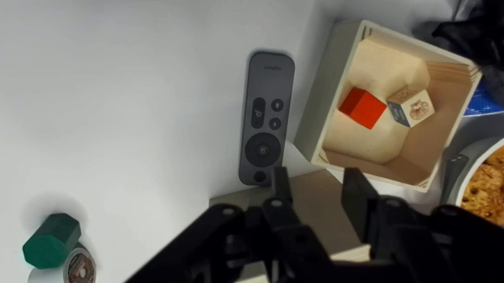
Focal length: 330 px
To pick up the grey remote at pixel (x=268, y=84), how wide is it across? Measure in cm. about 4.8 cm
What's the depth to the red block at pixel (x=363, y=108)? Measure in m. about 0.327 m
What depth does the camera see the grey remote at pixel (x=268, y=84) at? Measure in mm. about 331 mm
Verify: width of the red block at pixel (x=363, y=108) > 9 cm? no
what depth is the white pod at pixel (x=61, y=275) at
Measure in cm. about 31.0 cm
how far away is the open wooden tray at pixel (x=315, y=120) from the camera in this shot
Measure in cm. about 31.6 cm
